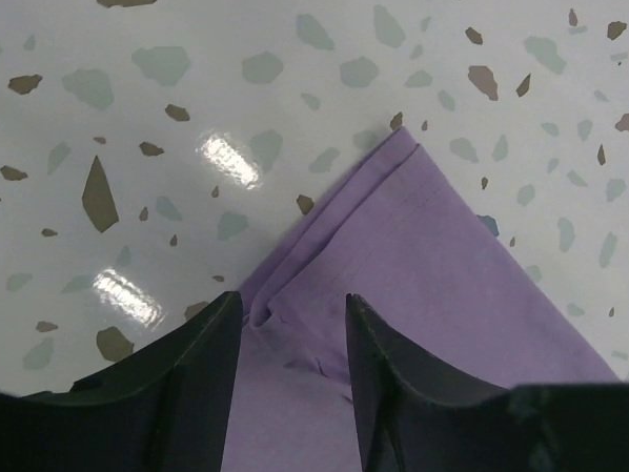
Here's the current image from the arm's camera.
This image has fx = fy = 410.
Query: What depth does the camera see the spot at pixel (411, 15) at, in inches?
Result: 7.7
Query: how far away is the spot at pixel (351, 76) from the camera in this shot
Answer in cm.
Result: 19.4
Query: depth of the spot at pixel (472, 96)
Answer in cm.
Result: 20.3
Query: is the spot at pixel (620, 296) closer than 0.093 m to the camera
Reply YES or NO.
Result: NO.
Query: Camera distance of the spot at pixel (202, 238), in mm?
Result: 188
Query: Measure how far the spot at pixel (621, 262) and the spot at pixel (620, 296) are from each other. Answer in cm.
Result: 1.9
